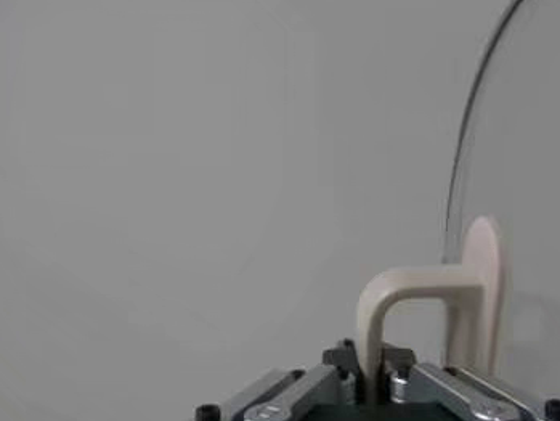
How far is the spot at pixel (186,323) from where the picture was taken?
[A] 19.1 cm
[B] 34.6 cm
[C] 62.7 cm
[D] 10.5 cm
C
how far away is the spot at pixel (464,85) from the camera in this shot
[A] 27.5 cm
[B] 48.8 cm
B
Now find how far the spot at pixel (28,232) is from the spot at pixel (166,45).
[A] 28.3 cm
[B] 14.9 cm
A
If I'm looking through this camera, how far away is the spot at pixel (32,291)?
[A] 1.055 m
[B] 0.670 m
B
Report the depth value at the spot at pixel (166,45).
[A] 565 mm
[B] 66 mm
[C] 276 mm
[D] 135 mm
A
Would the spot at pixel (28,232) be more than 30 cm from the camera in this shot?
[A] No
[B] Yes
B
